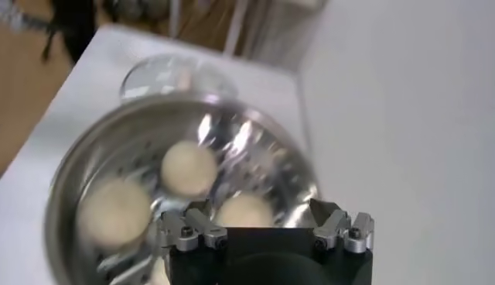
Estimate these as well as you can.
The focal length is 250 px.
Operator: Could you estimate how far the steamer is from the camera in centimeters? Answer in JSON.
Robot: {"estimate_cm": 27.3}
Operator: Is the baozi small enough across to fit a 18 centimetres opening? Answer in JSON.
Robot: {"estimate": true}
